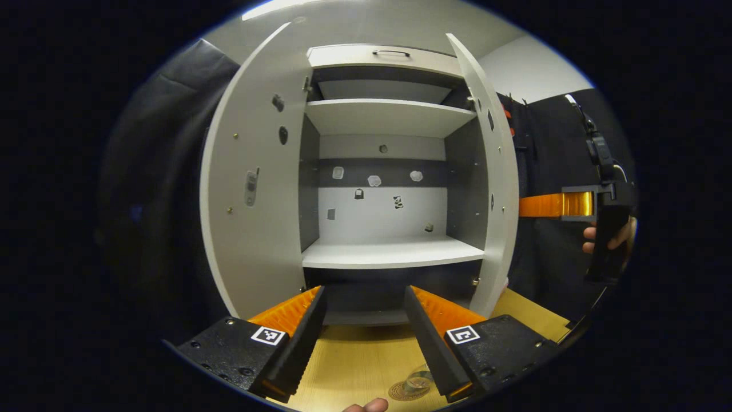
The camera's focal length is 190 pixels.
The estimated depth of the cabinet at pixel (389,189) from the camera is 0.649 m.
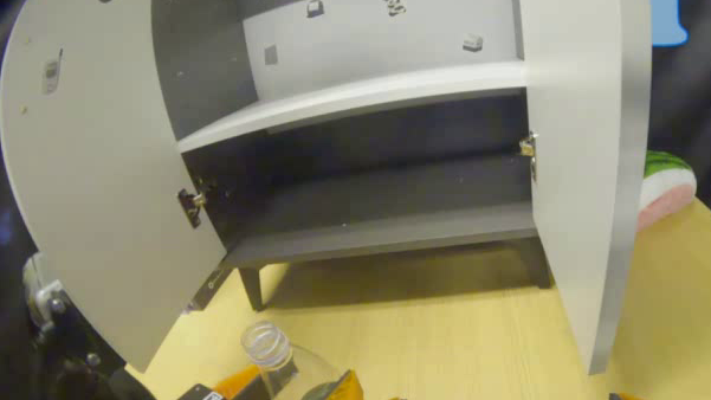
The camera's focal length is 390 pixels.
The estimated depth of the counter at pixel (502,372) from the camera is 0.385 m.
